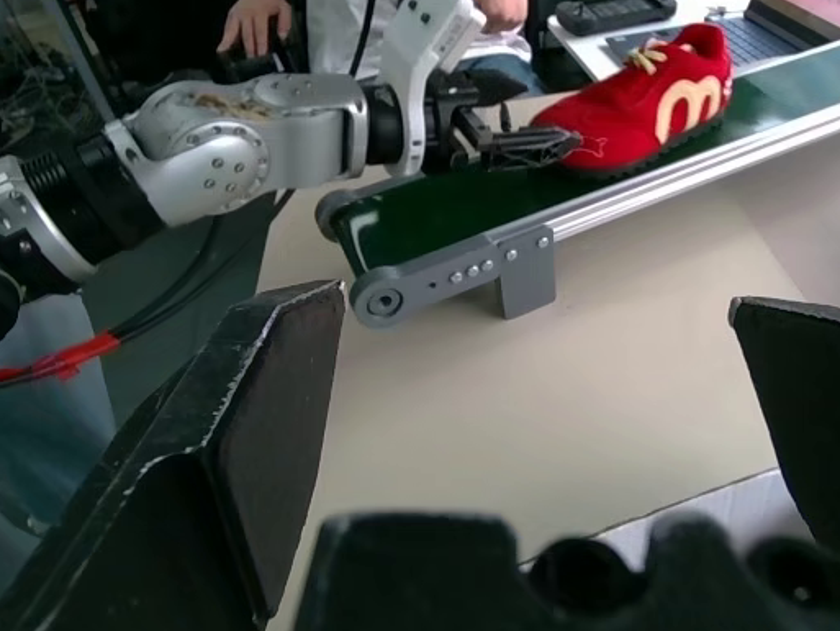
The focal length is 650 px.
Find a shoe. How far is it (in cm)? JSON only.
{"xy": [629, 117], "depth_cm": 41.3}
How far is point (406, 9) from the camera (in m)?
0.369
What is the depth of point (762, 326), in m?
0.097
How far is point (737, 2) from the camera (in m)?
1.004
